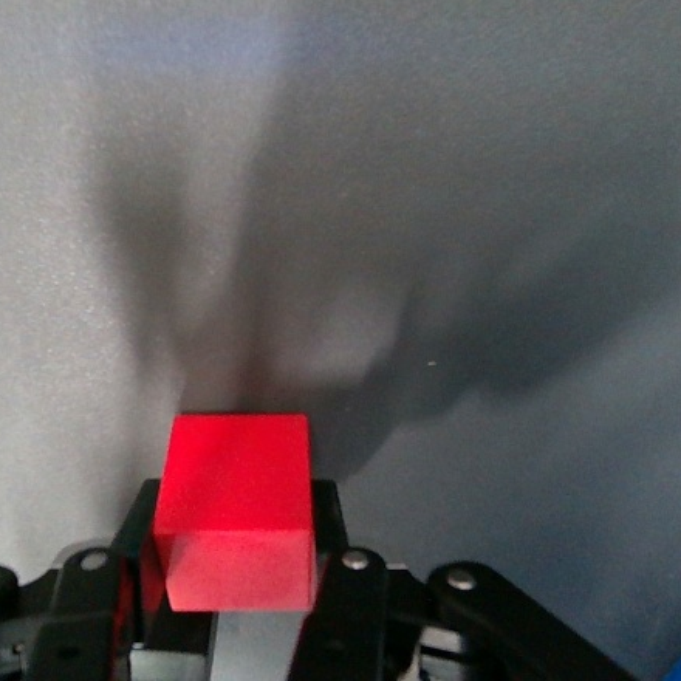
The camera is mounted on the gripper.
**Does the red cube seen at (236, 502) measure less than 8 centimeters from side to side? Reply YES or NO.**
YES

